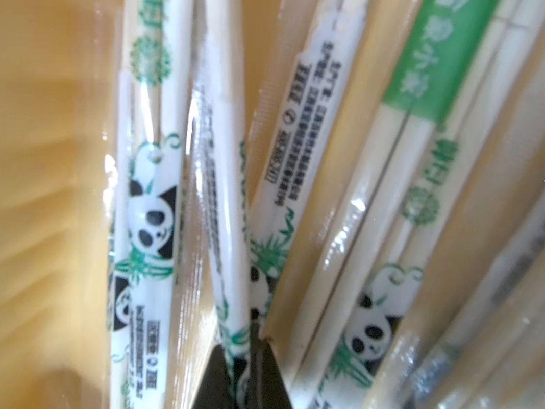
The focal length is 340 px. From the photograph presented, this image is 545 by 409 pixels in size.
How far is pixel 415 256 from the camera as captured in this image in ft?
0.27

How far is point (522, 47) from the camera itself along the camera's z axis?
6.7 cm

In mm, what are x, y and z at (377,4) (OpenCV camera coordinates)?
(21, -38, 68)

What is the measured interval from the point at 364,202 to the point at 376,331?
0.103ft

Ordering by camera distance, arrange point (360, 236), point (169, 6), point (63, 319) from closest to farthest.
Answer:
point (169, 6)
point (360, 236)
point (63, 319)

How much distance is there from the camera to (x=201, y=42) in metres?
0.07

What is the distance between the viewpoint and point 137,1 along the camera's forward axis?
6.1 centimetres

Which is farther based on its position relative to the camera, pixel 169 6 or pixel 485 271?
pixel 485 271

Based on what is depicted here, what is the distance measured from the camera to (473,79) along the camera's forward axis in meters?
0.07

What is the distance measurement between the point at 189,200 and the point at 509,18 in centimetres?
7.5

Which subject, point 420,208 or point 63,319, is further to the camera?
point 63,319

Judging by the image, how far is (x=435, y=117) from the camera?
0.07 metres

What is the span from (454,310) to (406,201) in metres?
0.03

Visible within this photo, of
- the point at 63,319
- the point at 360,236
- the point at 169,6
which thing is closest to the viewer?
the point at 169,6

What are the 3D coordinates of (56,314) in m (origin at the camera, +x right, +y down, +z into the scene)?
(-0.071, 0.033, 0.111)

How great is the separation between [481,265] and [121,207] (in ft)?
0.29

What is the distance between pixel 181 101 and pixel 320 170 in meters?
0.04

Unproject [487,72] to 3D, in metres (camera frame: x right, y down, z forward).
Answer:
(0.042, -0.025, 0.070)

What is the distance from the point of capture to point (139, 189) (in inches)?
2.96

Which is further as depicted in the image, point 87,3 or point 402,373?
point 402,373

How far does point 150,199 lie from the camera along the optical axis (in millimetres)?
77

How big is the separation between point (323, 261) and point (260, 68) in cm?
4.6

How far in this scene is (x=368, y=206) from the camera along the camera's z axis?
3.21 inches
